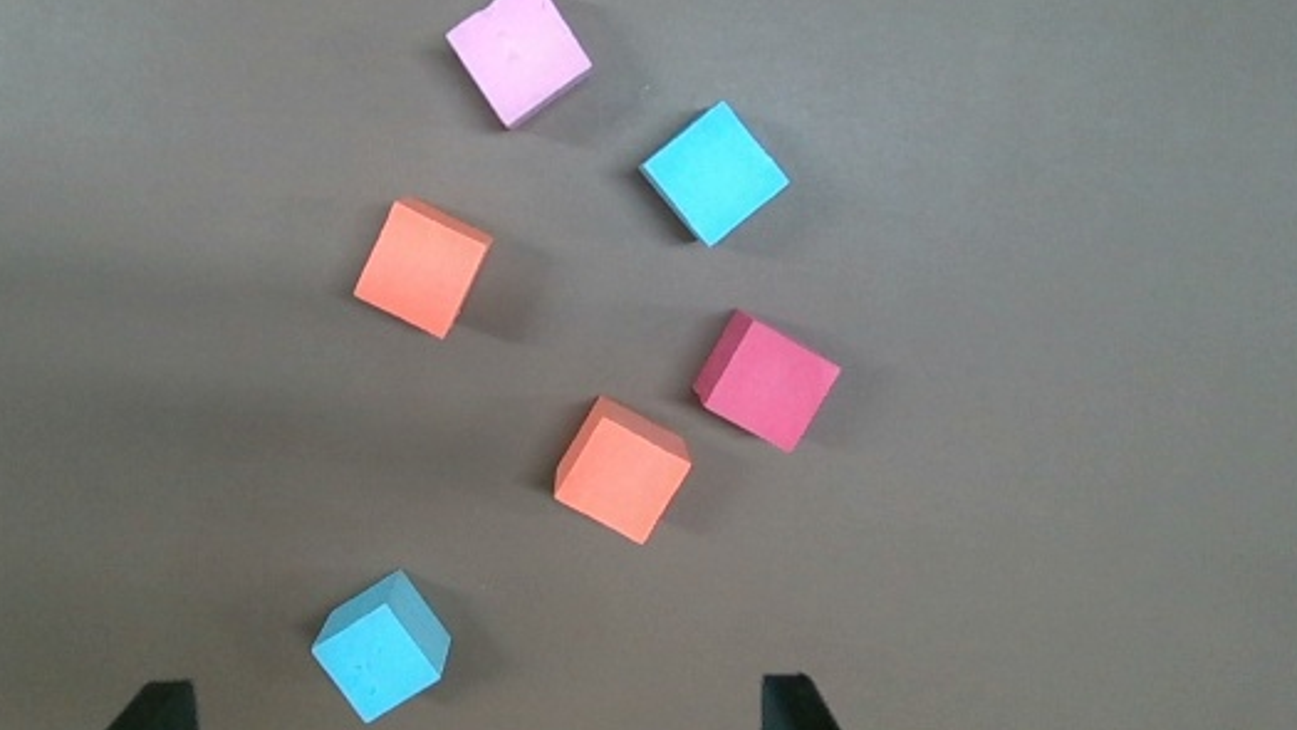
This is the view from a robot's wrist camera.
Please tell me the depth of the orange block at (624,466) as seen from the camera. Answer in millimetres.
~574 mm
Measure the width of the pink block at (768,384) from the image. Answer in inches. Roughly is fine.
~3 in
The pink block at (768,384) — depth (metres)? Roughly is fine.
~0.56 m
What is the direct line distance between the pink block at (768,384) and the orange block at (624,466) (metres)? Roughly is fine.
~0.10 m
